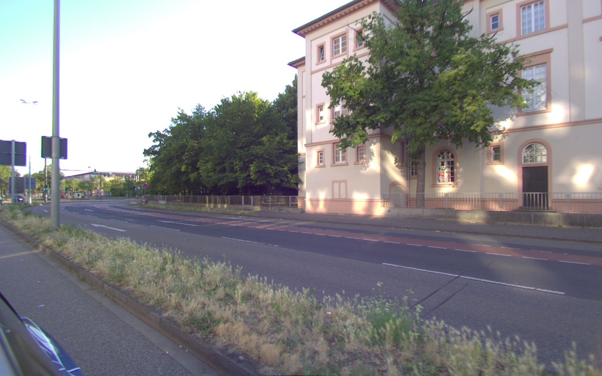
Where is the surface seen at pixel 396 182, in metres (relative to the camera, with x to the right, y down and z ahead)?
(6.26, -0.26, 19.59)

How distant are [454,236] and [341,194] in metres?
9.05

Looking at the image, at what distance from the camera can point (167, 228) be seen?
13946 mm

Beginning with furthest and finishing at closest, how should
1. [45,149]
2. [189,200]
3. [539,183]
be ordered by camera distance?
1. [189,200]
2. [539,183]
3. [45,149]

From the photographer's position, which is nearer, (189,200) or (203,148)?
(203,148)

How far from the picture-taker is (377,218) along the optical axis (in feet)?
59.2

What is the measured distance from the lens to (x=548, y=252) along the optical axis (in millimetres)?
8030

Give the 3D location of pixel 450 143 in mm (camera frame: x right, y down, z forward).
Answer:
(9416, -2605, 19123)

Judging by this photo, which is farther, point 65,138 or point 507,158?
point 507,158

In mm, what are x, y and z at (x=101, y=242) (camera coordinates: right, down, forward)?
(-4991, 1384, 7996)

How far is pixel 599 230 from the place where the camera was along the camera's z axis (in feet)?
38.0

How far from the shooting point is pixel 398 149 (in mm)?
19990

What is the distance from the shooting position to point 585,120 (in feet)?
49.8

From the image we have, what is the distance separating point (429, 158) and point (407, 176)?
5.72 ft

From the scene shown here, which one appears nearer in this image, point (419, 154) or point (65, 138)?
point (65, 138)

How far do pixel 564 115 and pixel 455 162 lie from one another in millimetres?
7536

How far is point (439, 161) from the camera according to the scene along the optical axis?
64.8ft

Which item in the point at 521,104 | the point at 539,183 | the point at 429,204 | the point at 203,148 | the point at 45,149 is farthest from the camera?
the point at 203,148

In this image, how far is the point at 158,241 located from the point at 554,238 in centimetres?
1297

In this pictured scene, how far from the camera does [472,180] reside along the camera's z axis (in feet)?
60.0

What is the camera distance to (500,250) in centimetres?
827

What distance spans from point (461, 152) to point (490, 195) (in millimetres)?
2911

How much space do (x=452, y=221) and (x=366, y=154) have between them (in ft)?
19.9
